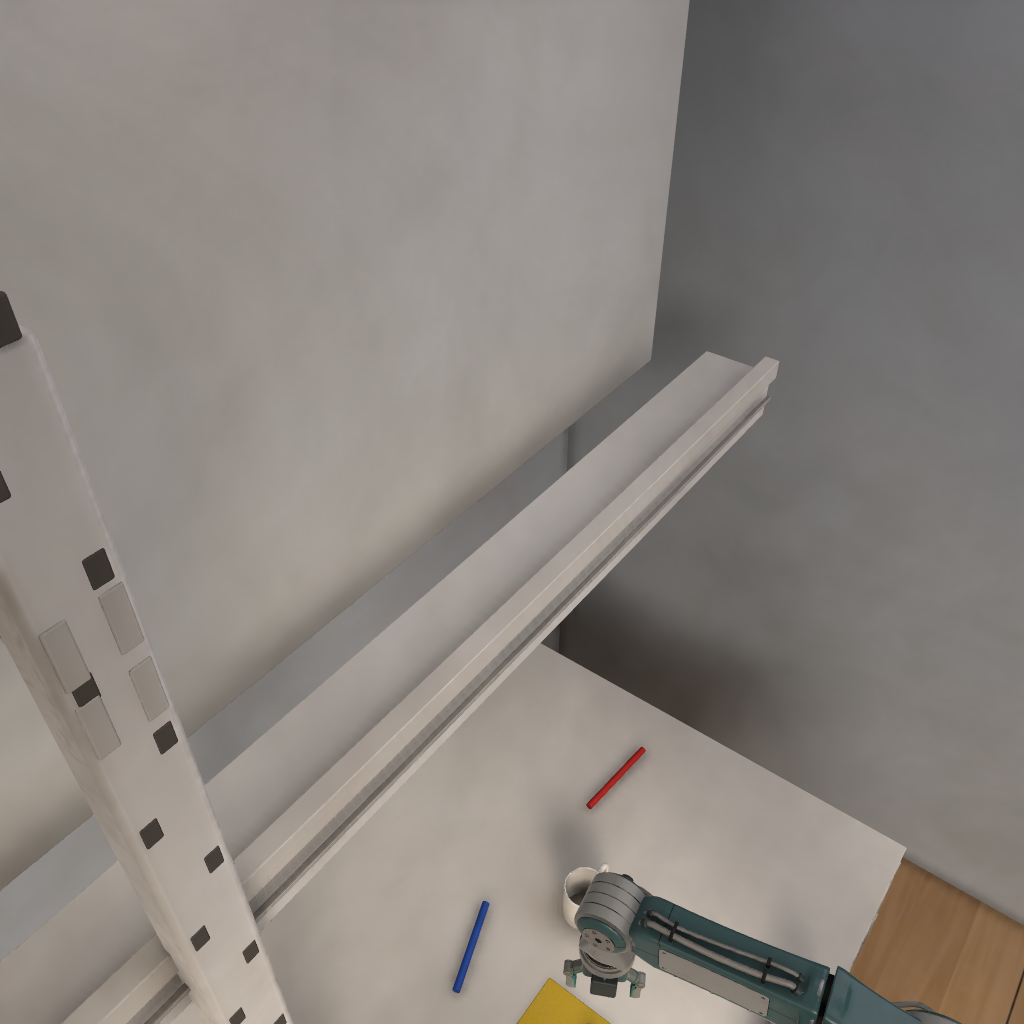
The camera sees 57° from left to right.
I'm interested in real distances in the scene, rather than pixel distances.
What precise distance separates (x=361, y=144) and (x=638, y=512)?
63.5 centimetres

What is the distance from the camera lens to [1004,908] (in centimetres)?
243.3

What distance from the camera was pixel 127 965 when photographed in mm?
848

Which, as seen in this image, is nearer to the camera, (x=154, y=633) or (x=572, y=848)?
(x=154, y=633)

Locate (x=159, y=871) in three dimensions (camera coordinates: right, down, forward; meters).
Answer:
(-0.275, 0.281, 0.731)

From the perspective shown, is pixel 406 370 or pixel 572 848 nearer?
pixel 406 370

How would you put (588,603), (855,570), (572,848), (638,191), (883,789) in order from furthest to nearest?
1. (588,603)
2. (883,789)
3. (855,570)
4. (572,848)
5. (638,191)

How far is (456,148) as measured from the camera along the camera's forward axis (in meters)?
1.18

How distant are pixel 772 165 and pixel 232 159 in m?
1.20

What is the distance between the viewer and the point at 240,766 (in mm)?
1050

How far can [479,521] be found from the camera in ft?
7.54

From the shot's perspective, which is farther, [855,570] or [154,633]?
[855,570]

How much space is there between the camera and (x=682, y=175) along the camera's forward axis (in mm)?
1902

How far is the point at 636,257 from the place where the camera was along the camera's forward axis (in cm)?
168.1

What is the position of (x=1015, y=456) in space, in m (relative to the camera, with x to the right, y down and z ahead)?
(0.959, -0.106, 1.785)

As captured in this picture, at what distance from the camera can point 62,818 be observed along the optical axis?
3.547 feet

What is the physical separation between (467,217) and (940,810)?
1991mm

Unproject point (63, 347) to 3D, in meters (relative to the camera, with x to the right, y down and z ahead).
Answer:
(-0.407, -0.149, 0.851)

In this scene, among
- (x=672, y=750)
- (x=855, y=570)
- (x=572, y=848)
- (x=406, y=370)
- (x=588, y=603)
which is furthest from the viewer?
(x=588, y=603)

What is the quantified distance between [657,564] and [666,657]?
1.124 feet

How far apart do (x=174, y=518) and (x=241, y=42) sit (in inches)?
19.31

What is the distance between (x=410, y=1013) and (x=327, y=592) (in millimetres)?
757

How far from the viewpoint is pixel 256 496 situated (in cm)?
113.1
